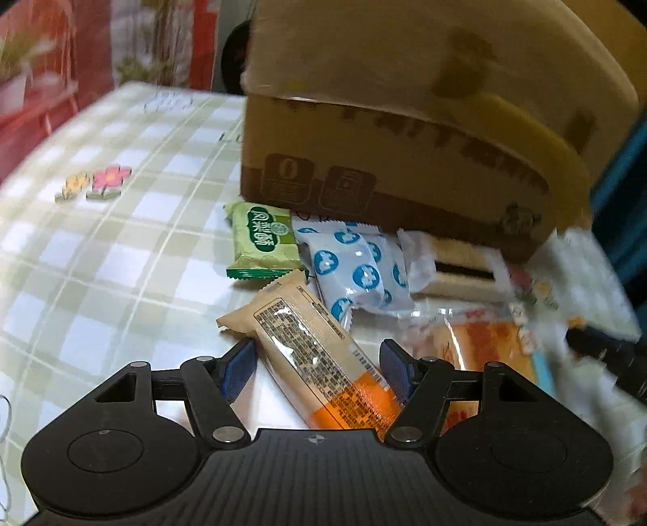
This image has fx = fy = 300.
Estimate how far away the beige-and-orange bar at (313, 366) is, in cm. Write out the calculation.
Real size ≈ 4.6 cm
Edge pixels: (283, 391), (351, 338)
Size in pixels = √((351 - 283)² + (391 - 338)²) = 86 px
Depth = focal length × real size / size in pixels = 300 × 4.6 / 86 = 16.0 cm
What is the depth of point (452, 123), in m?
0.169
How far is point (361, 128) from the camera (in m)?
0.181
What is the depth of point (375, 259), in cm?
19.9
